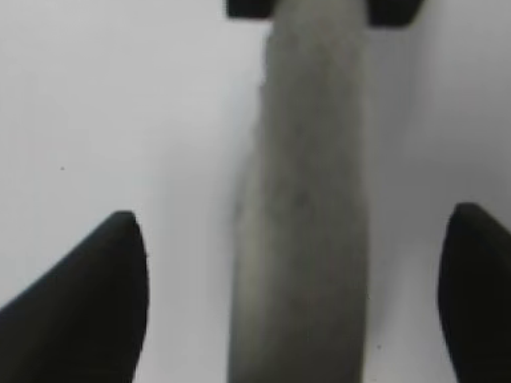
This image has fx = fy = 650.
As seen by the hand camera, should the hand move up or down to line up on the grey knife handle seen at column 305, row 232?
[A] down [B] up
=> B
